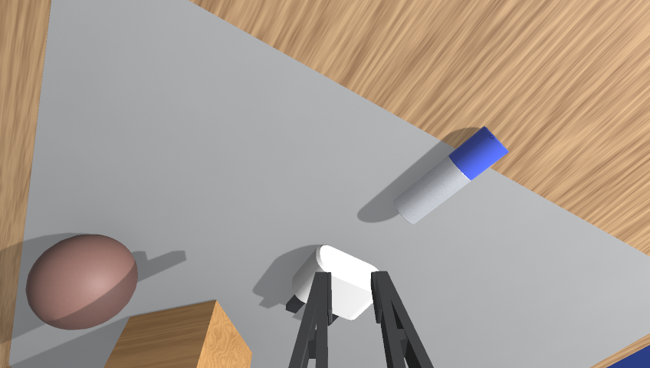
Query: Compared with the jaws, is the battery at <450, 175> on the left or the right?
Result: right
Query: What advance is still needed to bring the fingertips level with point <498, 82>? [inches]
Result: roughly 2.2 in
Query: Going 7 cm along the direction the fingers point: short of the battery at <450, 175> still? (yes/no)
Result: no
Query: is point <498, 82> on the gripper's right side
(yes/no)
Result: yes
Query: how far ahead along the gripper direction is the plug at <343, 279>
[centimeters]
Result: roughly 4.2 cm
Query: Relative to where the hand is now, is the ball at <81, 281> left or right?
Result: left
